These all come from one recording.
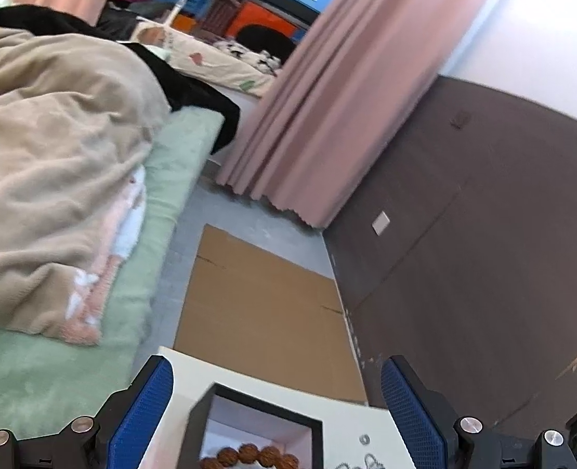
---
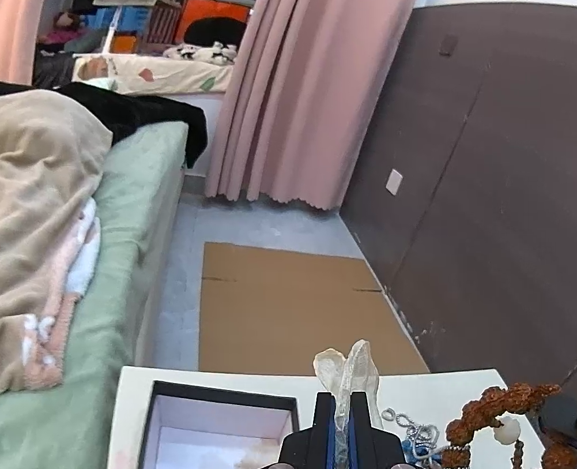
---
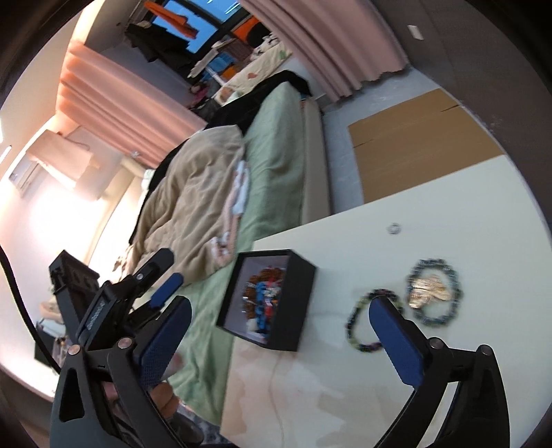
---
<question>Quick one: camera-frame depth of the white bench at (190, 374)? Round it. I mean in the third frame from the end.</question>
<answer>0.3 metres</answer>
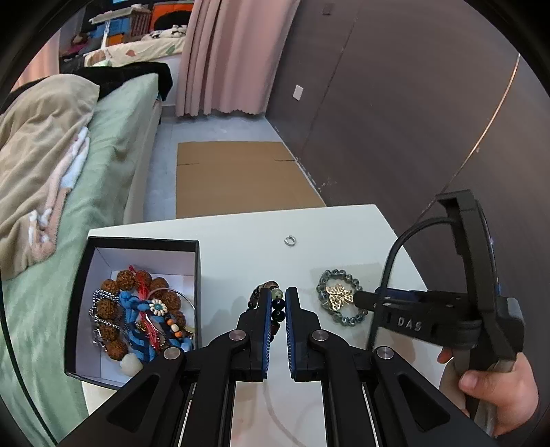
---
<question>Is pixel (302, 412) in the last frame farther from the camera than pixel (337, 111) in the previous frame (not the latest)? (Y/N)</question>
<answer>N</answer>
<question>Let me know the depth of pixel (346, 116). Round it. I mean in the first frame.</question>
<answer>1.5 metres</answer>
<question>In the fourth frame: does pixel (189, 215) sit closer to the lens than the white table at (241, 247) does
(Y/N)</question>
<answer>N</answer>
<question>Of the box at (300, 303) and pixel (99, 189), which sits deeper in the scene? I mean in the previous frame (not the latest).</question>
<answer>pixel (99, 189)</answer>
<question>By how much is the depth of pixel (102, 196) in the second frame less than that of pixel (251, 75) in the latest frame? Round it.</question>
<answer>0.6 metres</answer>
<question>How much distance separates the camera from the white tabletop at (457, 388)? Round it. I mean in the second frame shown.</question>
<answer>0.3 metres</answer>
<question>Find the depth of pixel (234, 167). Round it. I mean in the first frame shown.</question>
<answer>1.6 metres</answer>
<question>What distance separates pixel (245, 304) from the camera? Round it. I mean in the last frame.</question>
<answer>0.2 metres</answer>
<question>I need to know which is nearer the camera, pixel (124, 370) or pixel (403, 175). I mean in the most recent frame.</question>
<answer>pixel (124, 370)</answer>
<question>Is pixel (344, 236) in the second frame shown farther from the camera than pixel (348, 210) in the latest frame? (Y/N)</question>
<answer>Y</answer>
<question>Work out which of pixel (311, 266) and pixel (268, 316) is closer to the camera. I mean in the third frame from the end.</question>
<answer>pixel (268, 316)</answer>
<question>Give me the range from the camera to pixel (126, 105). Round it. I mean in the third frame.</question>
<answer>1.3 metres</answer>
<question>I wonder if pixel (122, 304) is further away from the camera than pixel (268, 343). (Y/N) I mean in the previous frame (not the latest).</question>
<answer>N</answer>
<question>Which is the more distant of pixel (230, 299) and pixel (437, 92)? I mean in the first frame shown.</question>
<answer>pixel (437, 92)</answer>
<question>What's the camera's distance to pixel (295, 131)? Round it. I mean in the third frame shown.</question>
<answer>0.8 metres</answer>
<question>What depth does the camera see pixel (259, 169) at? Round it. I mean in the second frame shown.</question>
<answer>1.6 metres</answer>
